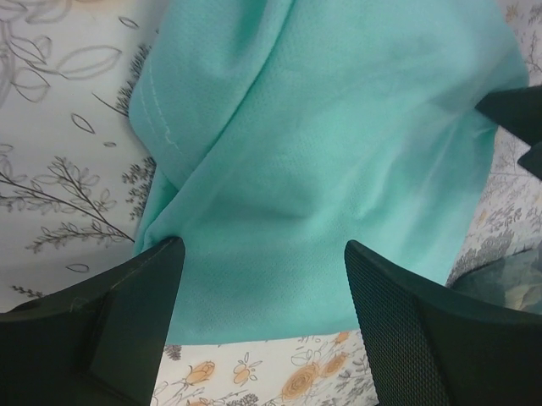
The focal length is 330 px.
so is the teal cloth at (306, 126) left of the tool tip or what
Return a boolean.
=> false
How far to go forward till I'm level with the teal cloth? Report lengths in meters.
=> 0.035 metres
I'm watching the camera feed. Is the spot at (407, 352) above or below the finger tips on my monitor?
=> below
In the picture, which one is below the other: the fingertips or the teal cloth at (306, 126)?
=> the fingertips
